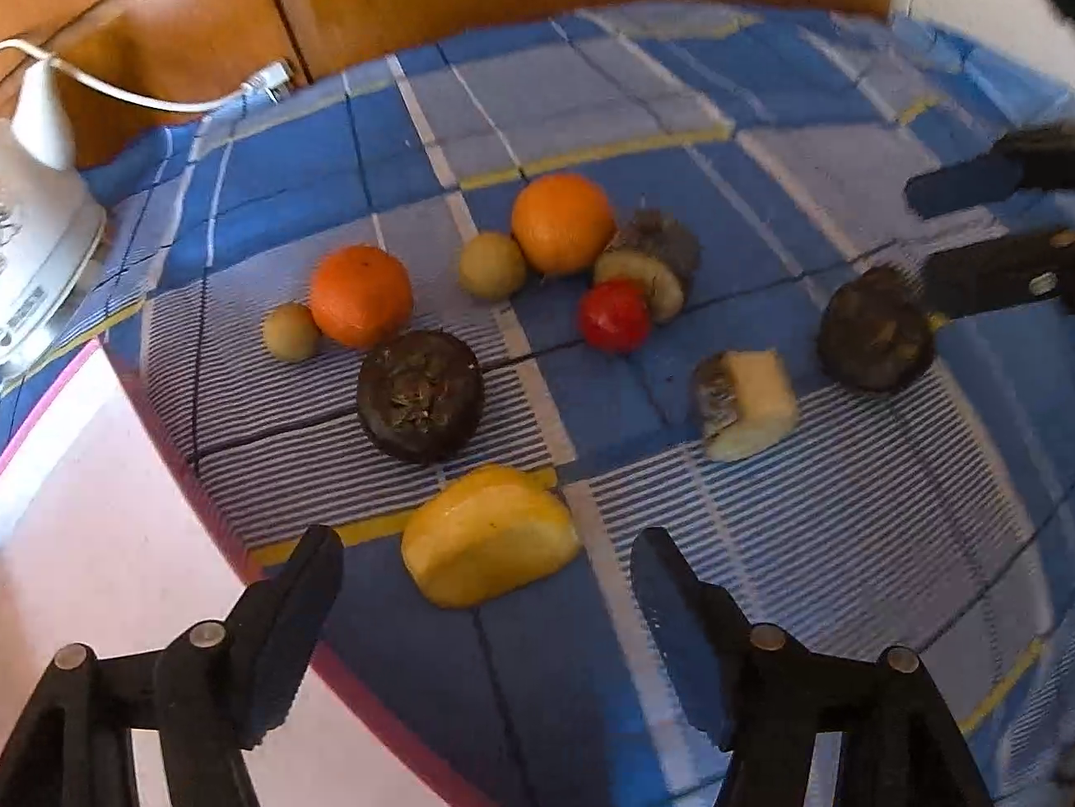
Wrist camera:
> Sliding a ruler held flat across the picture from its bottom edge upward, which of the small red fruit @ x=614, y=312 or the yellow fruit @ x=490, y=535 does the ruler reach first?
The yellow fruit.
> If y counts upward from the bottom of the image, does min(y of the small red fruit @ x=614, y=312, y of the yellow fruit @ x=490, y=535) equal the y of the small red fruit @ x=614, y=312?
No.
